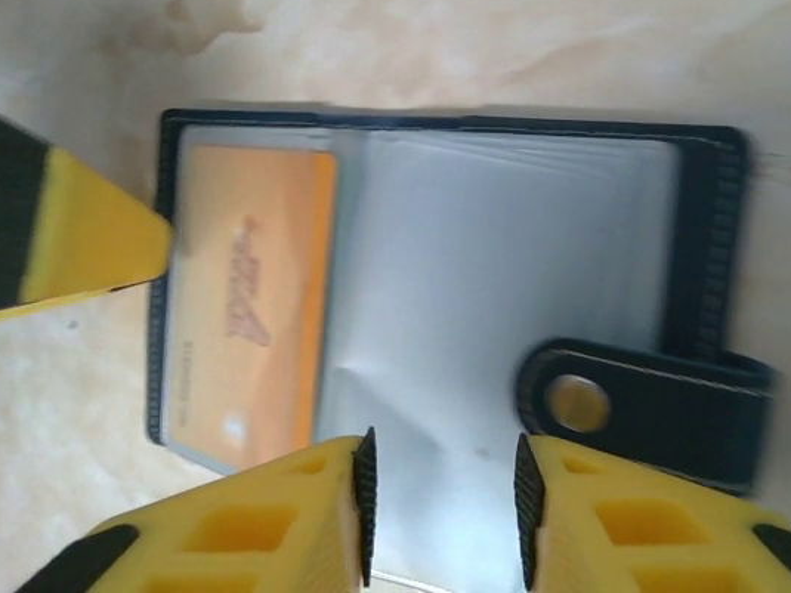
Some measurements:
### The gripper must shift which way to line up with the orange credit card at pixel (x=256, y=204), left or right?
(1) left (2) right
(1) left

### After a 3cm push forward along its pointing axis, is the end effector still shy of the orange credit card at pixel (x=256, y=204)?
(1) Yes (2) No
(1) Yes

